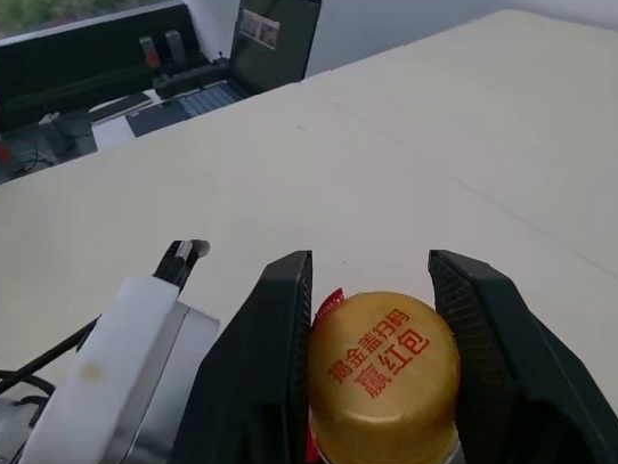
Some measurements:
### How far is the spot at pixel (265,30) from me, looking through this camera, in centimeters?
91.2 centimeters

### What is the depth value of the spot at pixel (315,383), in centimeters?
7.8 centimeters

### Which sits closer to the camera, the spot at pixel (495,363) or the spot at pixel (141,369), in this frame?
the spot at pixel (495,363)

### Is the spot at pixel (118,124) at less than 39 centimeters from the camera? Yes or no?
no

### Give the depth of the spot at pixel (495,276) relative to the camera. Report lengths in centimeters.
8.2 centimeters

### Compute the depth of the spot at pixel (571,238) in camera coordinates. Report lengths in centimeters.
31.8 centimeters

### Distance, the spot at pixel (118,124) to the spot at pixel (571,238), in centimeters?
88.5 centimeters

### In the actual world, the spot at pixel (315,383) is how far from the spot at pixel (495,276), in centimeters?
3.8 centimeters

